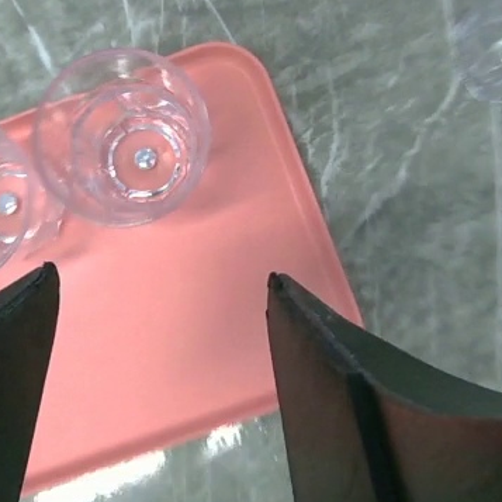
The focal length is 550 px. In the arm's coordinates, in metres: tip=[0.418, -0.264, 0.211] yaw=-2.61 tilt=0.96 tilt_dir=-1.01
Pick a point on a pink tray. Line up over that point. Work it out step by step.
Pink tray: at (162, 353)
Going straight down, the gripper lands at: (188, 272)
Offset right in the image: about -0.016 m
Offset up in the image: about -0.050 m
Image right, in the arm's axes = (cos(yaw), sin(yaw)) = (cos(-2.61), sin(-2.61)) = (-0.862, -0.507)
Image up, in the arm's axes = (-sin(yaw), cos(yaw)) = (0.507, -0.862)
Move = offset right * image right + offset up * image up = -0.016 * (-0.862, -0.507) + (-0.050) * (0.507, -0.862) = (-0.012, 0.051) m
Target = tip + move = (0.418, -0.264) + (-0.012, 0.051) = (0.406, -0.213) m
Distance to move = sqrt((-0.012)^2 + 0.051^2) = 0.052 m
Lined up before the move (within 0.02 m)? 0.052 >= 0.02, so no
